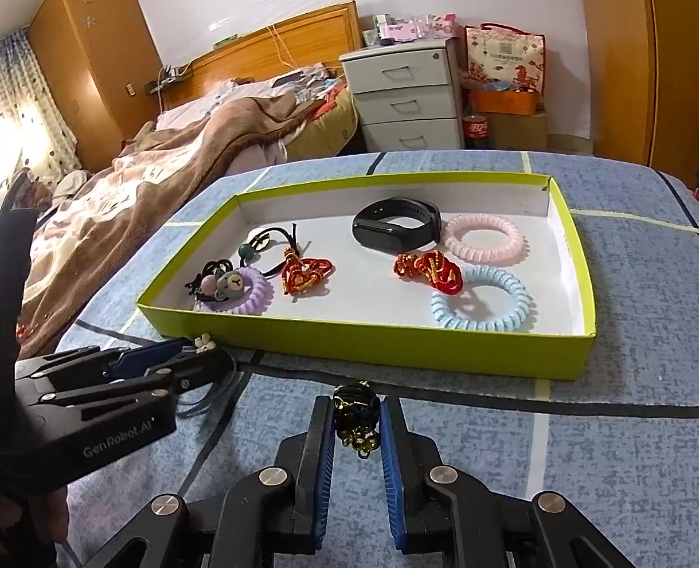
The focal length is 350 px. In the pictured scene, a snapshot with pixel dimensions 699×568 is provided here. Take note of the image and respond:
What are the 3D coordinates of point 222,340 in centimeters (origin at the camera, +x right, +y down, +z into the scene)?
(-7.8, 3.3, 20.6)

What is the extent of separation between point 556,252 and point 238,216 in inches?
10.74

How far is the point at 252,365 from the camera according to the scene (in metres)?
0.194

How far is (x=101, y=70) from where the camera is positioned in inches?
58.63

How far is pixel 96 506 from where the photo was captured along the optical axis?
0.135m

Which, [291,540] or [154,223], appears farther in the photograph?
[154,223]

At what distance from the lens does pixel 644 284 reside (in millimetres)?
162

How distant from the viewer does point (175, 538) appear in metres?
0.049

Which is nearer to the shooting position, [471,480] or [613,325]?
[471,480]

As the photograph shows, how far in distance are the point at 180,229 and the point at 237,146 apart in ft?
1.617

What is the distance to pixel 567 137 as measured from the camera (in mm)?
1381

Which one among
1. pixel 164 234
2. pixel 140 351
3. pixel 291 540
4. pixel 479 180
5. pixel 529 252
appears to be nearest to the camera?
pixel 291 540

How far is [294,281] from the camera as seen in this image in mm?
225

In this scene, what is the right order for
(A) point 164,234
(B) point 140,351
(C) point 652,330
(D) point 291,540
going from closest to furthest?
1. (D) point 291,540
2. (C) point 652,330
3. (B) point 140,351
4. (A) point 164,234

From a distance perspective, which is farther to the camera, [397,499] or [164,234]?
[164,234]

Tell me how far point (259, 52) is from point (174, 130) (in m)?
0.616

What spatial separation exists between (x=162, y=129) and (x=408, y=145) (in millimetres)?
1382

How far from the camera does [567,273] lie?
0.175 m

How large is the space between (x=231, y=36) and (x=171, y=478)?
2.230 meters

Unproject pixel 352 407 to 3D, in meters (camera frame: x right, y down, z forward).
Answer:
(0.001, 0.042, 0.115)

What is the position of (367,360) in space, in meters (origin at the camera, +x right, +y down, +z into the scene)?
(0.009, 0.038, 0.172)

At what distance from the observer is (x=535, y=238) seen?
21.6 cm

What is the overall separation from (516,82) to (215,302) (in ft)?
5.010
